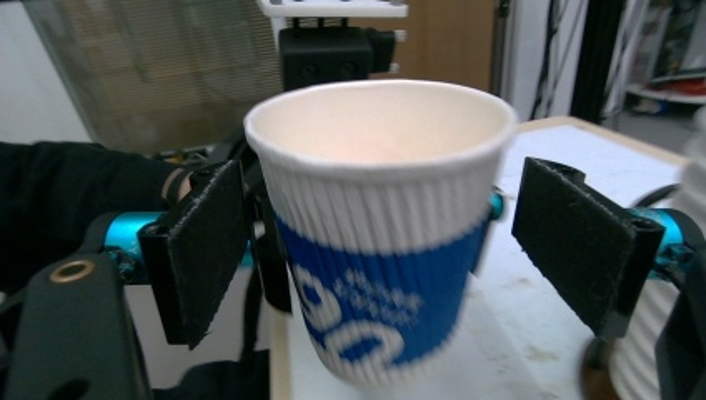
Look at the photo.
What's the depth of the surface at 590,69 in this frame?
[A] 0.61 m
[B] 1.30 m
-> B
So which is further, the surface at 197,45 or the surface at 638,84?
[A] the surface at 197,45
[B] the surface at 638,84
-> B
Estimate depth: the surface at 198,304.
[A] 0.16 m
[B] 0.08 m
[C] 0.02 m
[D] 0.04 m
-> B
What distance is there between the surface at 197,45 and the surface at 357,40?
[A] 2.20 m
[B] 3.84 m
-> A
Depth estimate for the surface at 357,40, please.
[A] 0.87 m
[B] 0.28 m
[C] 0.50 m
[D] 0.16 m
-> D
